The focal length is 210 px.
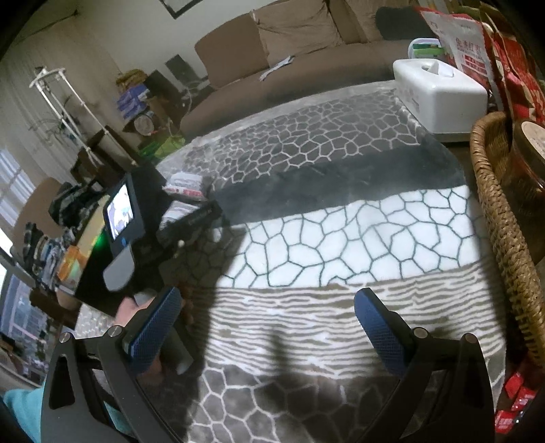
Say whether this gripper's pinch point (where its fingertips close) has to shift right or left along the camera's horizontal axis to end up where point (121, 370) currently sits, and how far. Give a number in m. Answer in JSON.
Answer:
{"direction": "left", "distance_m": 0.050}

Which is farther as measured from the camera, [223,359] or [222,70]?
[222,70]

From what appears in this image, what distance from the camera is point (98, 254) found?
9.17 inches

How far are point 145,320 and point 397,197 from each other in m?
0.246

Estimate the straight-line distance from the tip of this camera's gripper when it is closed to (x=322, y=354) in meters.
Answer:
0.088

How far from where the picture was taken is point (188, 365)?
0.162 m

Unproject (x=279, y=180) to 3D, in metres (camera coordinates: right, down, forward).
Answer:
(0.018, -0.069, 0.314)

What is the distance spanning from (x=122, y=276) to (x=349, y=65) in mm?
1056

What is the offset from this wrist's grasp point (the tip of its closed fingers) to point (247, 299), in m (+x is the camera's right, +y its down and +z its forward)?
(-0.023, 0.043, 0.088)

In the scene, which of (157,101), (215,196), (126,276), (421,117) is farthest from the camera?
(157,101)

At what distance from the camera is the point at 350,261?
18.9 cm

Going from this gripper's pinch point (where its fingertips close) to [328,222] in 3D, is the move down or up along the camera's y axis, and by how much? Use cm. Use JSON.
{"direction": "up", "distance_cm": 4.1}

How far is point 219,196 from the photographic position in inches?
14.35

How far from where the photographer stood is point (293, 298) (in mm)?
195

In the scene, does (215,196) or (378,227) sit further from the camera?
(215,196)

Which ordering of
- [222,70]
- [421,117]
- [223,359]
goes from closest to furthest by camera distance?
[223,359] < [421,117] < [222,70]

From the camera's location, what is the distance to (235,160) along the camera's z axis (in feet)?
1.387

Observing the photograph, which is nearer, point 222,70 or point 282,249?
point 282,249

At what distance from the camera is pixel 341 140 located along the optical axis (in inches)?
12.08

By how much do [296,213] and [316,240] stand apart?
0.049 meters

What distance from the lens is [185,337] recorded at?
0.183 metres

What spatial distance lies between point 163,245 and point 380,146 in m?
0.307

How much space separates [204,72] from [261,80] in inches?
35.38

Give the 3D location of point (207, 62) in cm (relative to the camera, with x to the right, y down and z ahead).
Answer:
(-47.8, -131.0, 125.8)

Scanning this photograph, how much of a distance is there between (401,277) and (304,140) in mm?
286

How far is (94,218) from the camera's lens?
18.47 inches

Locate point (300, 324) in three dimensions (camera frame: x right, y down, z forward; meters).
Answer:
(0.030, 0.090, 0.175)
